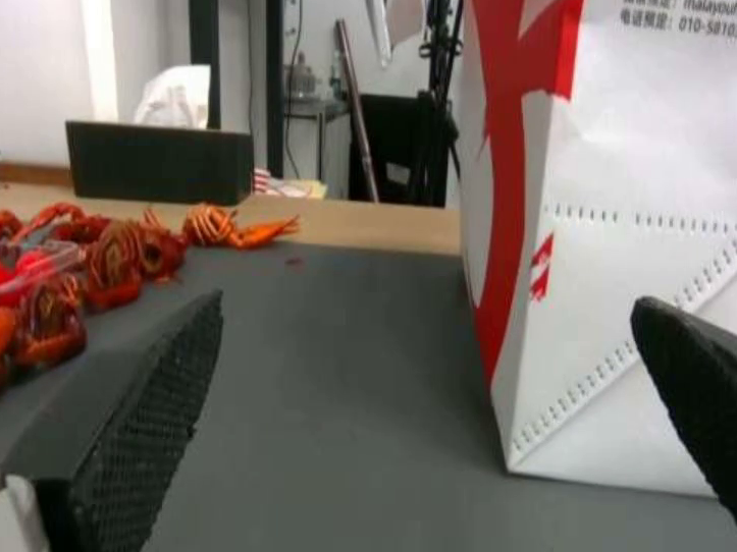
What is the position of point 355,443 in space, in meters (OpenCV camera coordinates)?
(-0.006, 0.063, 0.250)

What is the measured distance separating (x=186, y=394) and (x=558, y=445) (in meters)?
0.18

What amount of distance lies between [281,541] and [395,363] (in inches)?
5.71

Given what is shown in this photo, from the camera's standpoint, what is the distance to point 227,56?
104.9cm

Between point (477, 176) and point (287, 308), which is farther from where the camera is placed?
point (287, 308)

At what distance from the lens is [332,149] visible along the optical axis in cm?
228.3

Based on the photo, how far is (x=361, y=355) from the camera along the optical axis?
1.092 feet

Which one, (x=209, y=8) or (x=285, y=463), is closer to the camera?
(x=285, y=463)

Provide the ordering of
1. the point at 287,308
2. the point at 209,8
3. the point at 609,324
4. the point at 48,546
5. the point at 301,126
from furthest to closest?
the point at 301,126
the point at 209,8
the point at 287,308
the point at 609,324
the point at 48,546

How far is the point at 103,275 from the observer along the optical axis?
0.39 meters

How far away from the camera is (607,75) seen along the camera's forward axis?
0.631 feet

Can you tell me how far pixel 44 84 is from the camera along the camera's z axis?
0.75 meters

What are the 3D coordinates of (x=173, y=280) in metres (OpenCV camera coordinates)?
(-0.167, 0.003, 0.434)

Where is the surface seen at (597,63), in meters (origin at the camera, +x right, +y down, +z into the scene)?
(0.090, -0.062, 0.192)

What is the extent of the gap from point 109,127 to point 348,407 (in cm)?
56.8

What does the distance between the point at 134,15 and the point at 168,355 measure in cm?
87.8

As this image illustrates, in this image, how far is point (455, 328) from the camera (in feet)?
1.23

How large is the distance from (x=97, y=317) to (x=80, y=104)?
0.51 m

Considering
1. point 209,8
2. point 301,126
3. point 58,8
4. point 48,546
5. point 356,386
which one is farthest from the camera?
point 301,126

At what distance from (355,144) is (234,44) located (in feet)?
6.17

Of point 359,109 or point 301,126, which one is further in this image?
point 359,109

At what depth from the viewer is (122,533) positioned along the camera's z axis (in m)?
0.08

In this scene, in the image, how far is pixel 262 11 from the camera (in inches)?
49.72
